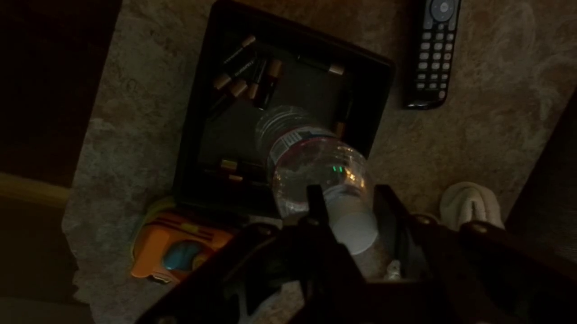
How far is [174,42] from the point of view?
293 millimetres

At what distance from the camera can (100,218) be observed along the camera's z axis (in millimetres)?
320

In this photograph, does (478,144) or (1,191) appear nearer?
(478,144)

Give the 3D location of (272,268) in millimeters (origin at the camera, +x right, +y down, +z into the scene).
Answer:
(-7, 37, 117)

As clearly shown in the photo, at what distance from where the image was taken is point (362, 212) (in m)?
0.165

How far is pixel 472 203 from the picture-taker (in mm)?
376

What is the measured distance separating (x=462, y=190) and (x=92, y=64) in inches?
29.42

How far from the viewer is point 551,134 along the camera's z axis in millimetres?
439

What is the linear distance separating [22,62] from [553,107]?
3.062ft

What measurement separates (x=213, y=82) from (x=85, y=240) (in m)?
0.200

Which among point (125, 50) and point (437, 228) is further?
point (125, 50)

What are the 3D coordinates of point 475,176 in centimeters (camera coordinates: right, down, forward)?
(23.7, 1.5, 42.5)

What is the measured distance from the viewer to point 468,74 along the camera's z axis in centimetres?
38.1

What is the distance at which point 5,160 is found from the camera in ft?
2.373

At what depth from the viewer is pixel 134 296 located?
35.4 centimetres

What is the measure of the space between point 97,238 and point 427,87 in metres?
0.366

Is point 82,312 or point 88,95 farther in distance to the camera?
point 88,95
